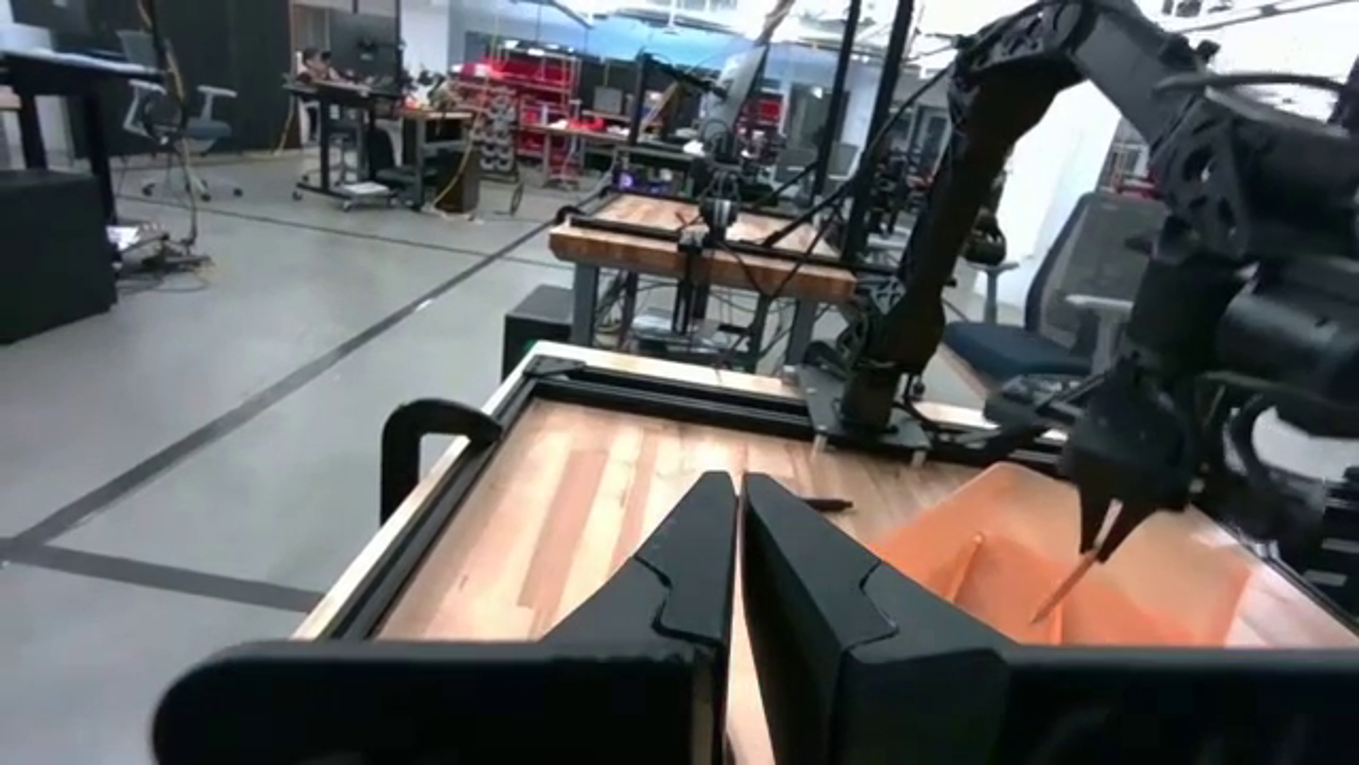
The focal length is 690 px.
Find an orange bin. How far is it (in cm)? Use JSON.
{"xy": [988, 545], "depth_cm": 60.0}
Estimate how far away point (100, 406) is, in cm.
235.8
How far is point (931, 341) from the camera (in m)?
0.714
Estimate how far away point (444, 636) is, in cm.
41.6
